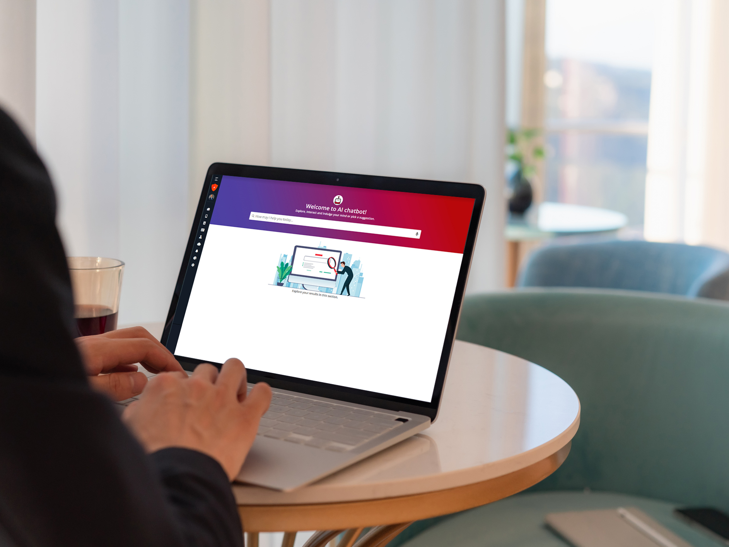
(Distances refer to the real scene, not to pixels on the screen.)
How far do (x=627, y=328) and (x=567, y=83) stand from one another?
3223 mm

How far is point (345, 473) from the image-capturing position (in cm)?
62

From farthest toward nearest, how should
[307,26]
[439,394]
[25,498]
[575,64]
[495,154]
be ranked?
[575,64]
[495,154]
[307,26]
[439,394]
[25,498]

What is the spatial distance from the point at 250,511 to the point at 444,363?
0.91 feet

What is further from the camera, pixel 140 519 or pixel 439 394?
pixel 439 394

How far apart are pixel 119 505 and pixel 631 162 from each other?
14.5 ft

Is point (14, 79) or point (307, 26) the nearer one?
point (14, 79)

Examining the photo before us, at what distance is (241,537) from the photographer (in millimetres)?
478

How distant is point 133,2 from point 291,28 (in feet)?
1.30

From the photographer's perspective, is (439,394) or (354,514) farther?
(439,394)

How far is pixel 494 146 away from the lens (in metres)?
2.30

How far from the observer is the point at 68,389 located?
14.4 inches

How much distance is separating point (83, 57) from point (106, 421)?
1403mm

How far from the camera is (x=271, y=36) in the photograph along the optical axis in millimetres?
1826

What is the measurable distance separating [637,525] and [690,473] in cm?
19

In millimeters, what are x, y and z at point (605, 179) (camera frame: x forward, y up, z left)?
(4405, 573, -1464)

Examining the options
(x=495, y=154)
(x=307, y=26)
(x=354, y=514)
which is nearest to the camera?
(x=354, y=514)

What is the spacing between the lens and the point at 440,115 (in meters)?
2.19

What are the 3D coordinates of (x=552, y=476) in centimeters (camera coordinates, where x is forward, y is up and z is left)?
(135, -38, -35)

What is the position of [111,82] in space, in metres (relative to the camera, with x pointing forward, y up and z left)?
(1.62, 0.43, 0.57)

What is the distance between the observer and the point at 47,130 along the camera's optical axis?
1563 mm

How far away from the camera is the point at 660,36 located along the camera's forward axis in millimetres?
3986

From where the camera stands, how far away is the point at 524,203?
2891mm
